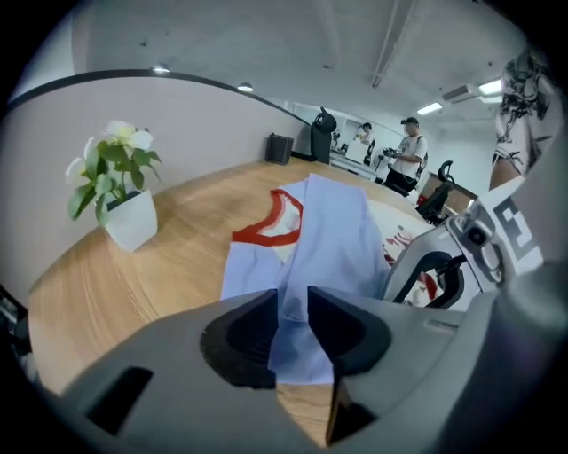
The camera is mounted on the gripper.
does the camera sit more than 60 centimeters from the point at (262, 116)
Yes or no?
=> no
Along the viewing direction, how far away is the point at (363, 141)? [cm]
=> 153.9 centimeters
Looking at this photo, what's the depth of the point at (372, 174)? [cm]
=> 120.7 centimeters
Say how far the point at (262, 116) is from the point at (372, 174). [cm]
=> 126.2 centimeters
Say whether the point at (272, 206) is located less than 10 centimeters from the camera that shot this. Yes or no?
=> no
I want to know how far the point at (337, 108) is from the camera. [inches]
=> 136.2 inches
